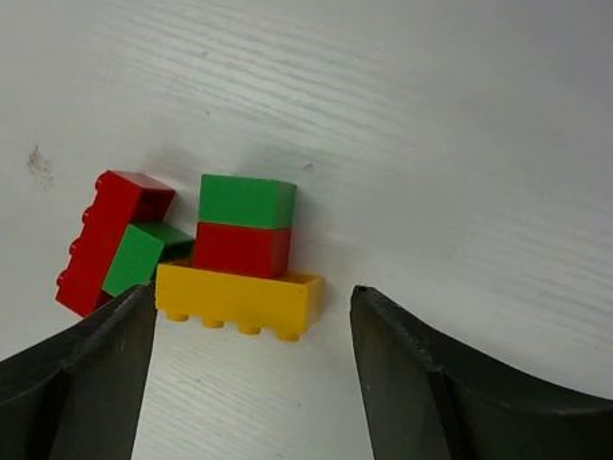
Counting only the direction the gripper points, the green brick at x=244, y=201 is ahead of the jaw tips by 2.3 in.
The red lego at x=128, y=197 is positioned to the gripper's left.
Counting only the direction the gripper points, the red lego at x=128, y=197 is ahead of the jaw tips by 2.8 in.
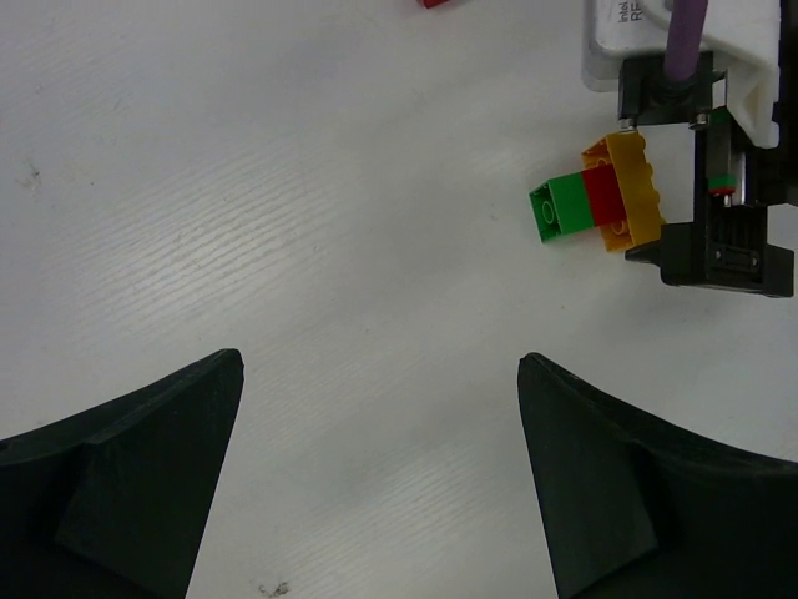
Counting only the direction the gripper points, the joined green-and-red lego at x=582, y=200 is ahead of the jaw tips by 5.0 in.
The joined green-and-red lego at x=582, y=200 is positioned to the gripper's right.
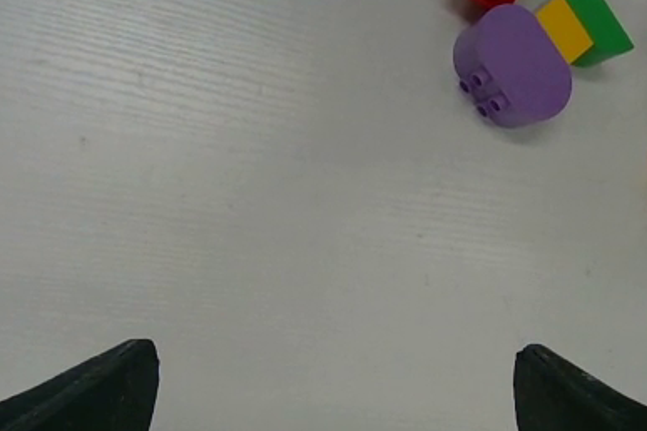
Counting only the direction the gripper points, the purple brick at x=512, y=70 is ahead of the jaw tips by 8.2 in.
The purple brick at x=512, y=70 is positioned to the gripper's right.
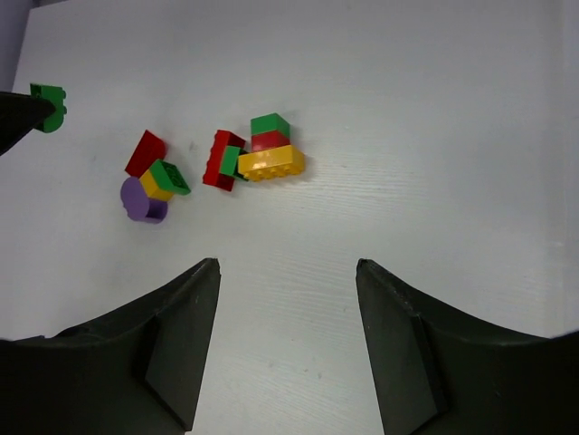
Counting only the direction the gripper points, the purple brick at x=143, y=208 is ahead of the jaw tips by 8.1 in.
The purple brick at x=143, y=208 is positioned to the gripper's left.
